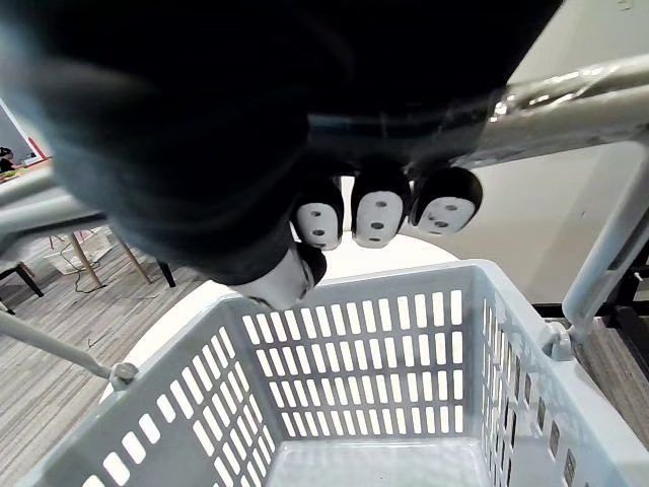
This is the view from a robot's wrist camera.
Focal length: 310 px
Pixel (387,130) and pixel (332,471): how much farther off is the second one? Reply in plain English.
By about 0.258 metres.
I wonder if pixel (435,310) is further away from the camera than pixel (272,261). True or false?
True
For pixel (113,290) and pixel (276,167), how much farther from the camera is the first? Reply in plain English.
1.971 metres.
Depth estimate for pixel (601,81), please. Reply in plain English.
About 0.064 metres from the camera.
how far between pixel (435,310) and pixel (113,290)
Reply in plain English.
It's about 2.303 metres.
